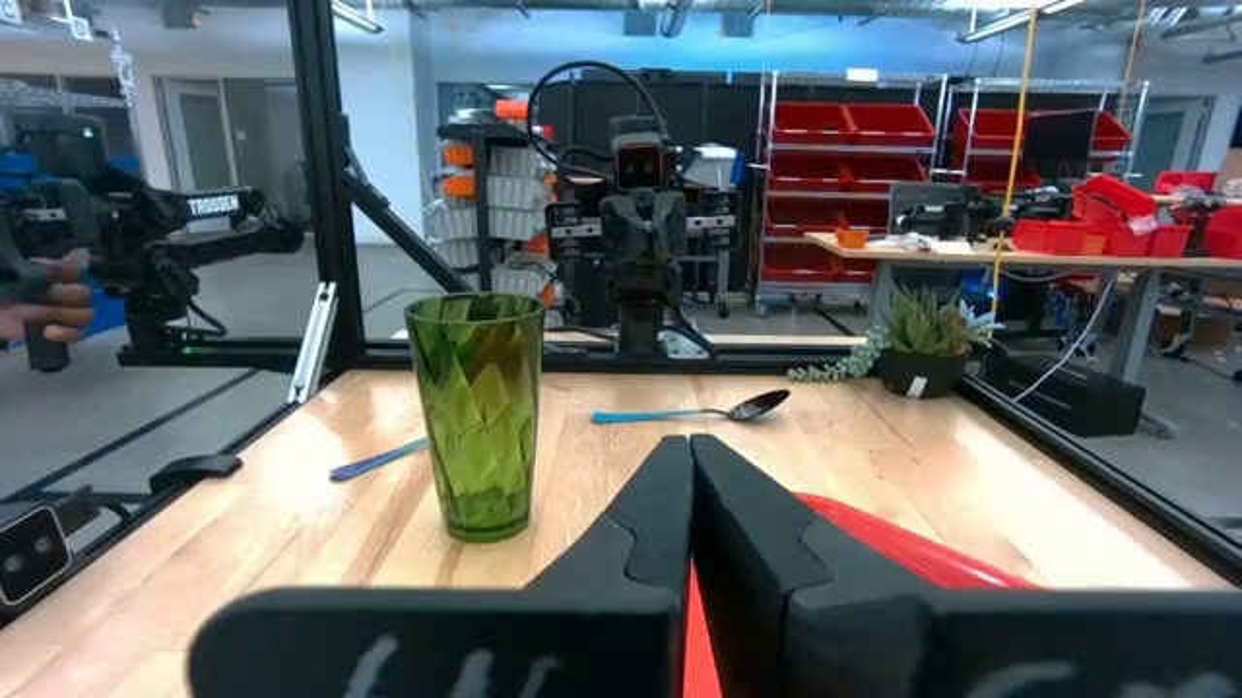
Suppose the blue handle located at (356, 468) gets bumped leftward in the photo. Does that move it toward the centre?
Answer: No.
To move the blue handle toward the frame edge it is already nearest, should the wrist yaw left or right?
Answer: Right.
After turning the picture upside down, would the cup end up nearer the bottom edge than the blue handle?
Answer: Yes.
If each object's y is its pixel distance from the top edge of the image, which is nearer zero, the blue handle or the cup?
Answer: The cup.
